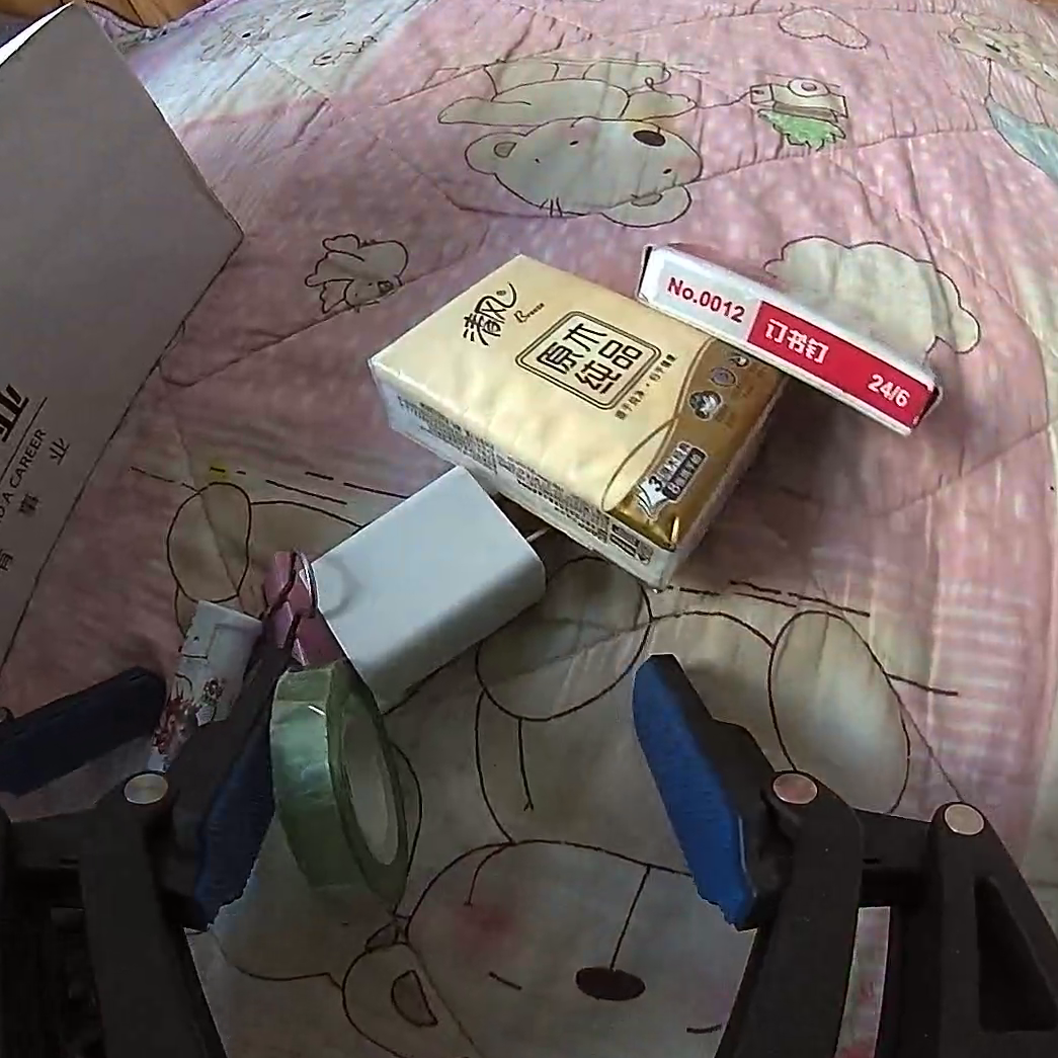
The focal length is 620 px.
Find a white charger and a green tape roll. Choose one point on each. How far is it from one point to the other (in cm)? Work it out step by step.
White charger: at (438, 572), depth ~ 12.1 cm
Green tape roll: at (337, 787), depth ~ 8.8 cm
Difference across the image ~ 3.4 cm
Depth difference = 12.1 - 8.8 = 3.3 cm
Total distance = sqrt(difference across the image**2 + depth difference**2) = sqrt(3.4**2 + 3.3**2) = 4.7 cm
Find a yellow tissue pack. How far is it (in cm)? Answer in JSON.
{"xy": [590, 407], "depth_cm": 11.6}
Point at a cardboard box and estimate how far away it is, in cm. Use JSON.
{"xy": [832, 356], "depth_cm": 10.4}
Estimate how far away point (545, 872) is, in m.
0.107
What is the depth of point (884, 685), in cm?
10.1
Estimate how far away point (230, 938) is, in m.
0.113
